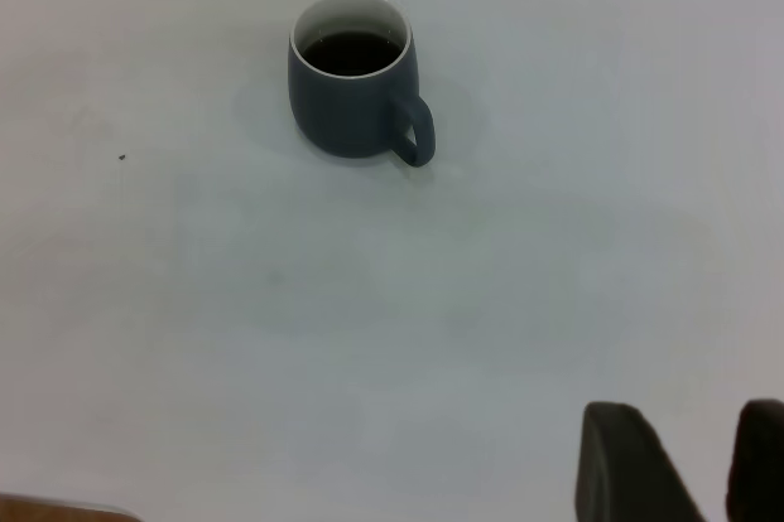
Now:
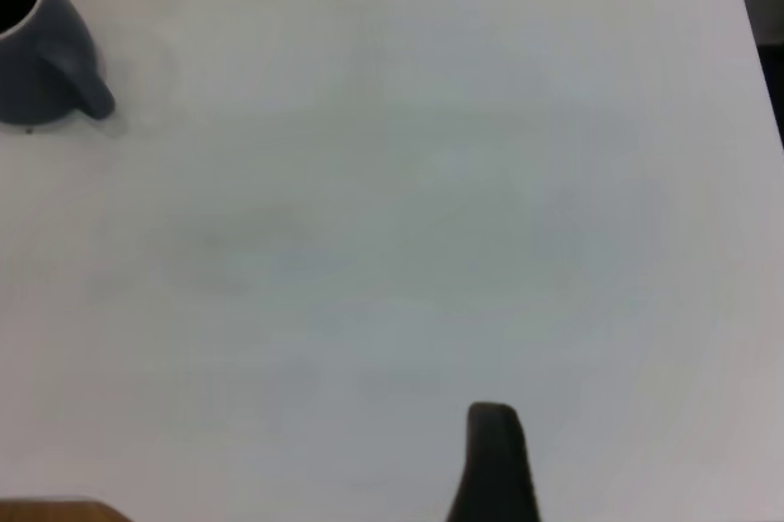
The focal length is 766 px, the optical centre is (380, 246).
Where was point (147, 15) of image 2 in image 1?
[238, 73]
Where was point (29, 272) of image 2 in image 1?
[94, 295]
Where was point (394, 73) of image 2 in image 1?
[462, 151]
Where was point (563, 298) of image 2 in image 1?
[608, 387]
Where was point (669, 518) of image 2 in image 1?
out of view
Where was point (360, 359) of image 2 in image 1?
[398, 421]
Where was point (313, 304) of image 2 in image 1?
[359, 360]
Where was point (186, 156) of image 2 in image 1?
[256, 205]
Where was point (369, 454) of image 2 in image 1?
[396, 518]
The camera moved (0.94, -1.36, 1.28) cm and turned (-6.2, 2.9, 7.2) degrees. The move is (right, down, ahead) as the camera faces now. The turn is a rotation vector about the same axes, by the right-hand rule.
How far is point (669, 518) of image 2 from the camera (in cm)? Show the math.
Match in image 1: out of view, so can't triangulate
Depth: about 43.9 cm
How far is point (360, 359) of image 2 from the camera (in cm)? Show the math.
Match in image 1: (398, 421)
Lens distortion: small
With the camera's turn undone = (398, 421) rotated by (6.2, -2.9, -7.2) degrees = (376, 335)
Parallax in y = 335 - 359 = -24 px
Pixels from centre = 335 - 246 = 89 px
Depth = (focal length * move down - pixels from centre * move ahead) / parallax = (766 * (-1.36) - 89 * 1.28) / (-24) = (-1041.76 - 113.92) / (-24) = -1155.68 / (-24) = 48.2 cm
